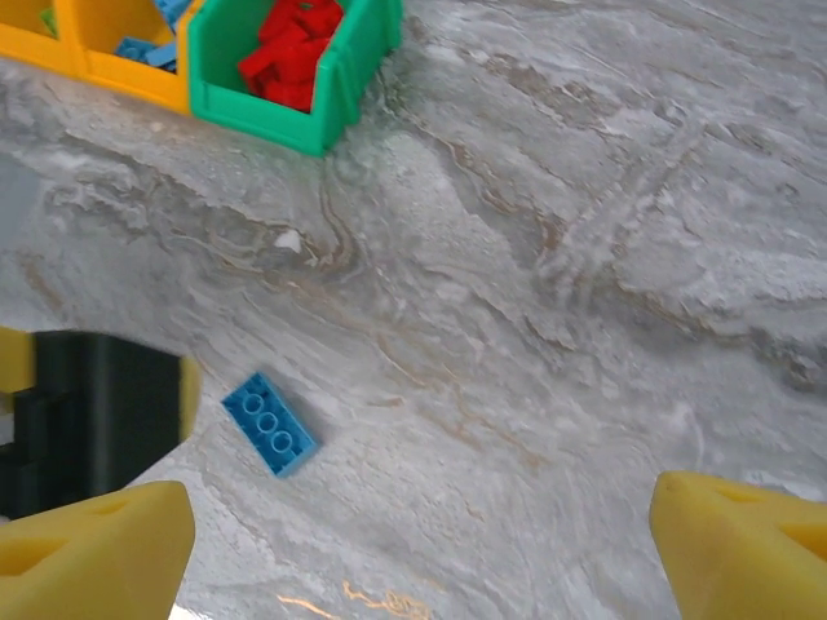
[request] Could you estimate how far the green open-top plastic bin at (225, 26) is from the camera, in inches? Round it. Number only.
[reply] 16
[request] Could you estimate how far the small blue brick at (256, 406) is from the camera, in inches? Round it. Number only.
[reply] 13
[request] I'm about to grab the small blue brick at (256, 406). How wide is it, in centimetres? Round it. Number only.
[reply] 3
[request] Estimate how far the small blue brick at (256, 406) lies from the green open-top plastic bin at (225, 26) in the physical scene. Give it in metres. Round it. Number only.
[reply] 0.30
